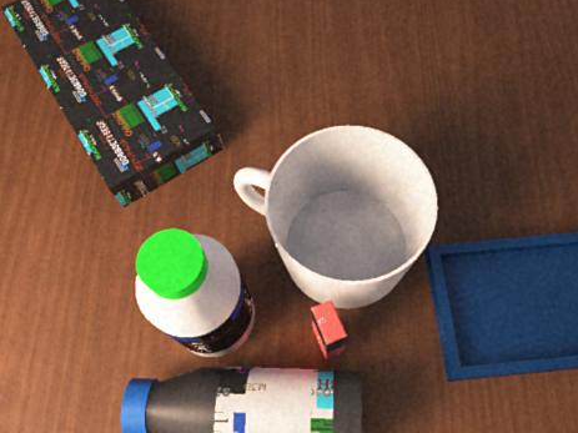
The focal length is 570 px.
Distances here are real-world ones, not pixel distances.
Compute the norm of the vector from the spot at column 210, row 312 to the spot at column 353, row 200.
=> approx. 0.148 metres
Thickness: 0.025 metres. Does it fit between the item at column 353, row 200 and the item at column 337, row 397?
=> yes
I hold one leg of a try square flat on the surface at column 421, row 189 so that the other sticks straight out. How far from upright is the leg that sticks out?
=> approx. 86°
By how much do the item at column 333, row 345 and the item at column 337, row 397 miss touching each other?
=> approx. 0.009 metres
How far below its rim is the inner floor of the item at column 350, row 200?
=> approx. 0.076 metres
